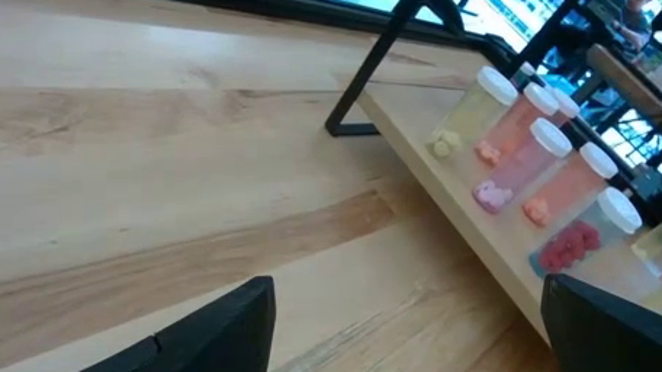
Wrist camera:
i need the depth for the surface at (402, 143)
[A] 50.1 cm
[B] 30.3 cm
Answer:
[B] 30.3 cm
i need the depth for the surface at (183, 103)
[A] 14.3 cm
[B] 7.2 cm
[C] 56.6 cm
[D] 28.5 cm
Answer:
[D] 28.5 cm
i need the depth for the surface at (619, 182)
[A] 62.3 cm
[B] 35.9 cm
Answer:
[A] 62.3 cm
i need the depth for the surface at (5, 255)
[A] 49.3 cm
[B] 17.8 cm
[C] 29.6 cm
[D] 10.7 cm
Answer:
[B] 17.8 cm
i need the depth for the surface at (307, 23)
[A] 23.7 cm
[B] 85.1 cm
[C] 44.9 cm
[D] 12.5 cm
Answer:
[C] 44.9 cm
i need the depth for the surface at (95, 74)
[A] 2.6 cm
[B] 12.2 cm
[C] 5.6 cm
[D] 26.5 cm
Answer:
[D] 26.5 cm
